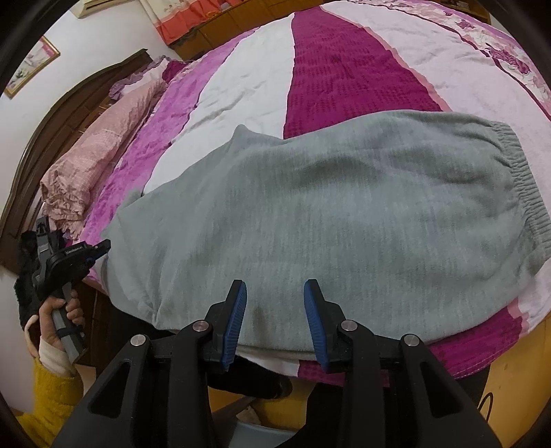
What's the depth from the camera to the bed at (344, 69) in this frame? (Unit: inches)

Its depth is about 9.1 inches.

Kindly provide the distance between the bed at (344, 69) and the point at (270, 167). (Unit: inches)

Straight line: 8.6 inches.

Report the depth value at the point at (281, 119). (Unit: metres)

0.228 metres or so.

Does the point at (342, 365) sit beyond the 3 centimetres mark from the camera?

yes

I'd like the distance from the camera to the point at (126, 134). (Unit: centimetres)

I'd say 66.0 centimetres.

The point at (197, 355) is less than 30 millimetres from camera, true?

no

